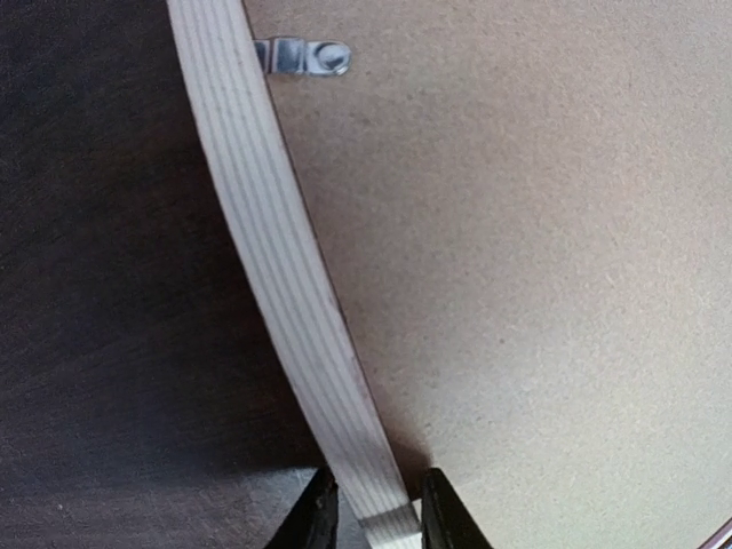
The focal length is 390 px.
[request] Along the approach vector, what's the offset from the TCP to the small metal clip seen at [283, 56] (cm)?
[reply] 2.3
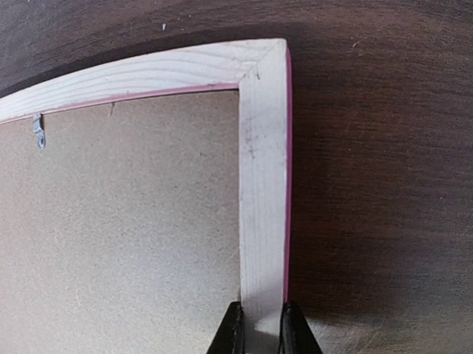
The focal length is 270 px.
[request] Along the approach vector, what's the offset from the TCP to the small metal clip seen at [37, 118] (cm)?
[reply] 4.7
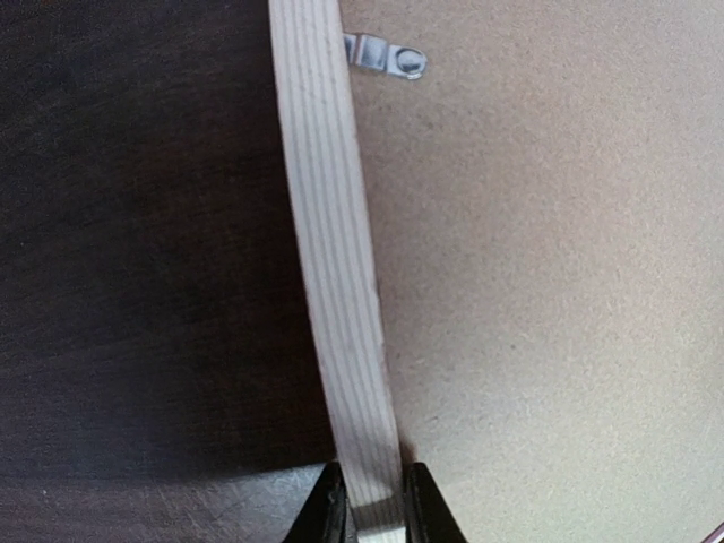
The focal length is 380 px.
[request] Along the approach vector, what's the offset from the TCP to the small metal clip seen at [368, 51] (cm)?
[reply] 3.8
